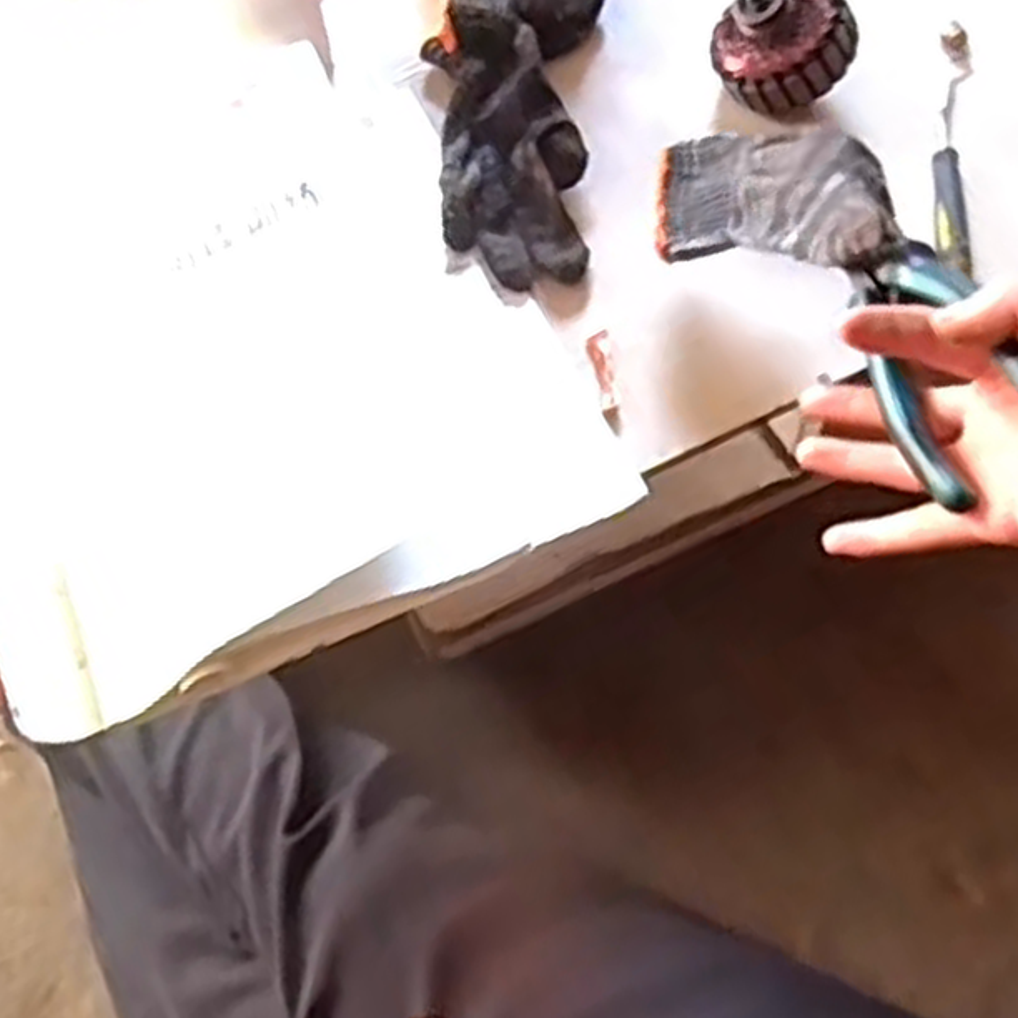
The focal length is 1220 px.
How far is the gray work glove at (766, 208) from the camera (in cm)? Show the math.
Edge pixels: (657, 192), (893, 204)
True size ≈ 10.8 cm
Apparent size = sqrt((893 - 657)^2 + (204 - 192)^2) = 236 px
Depth = focal length * true size / apparent size = 1220 * 10.8 / 236 = 55.8 cm
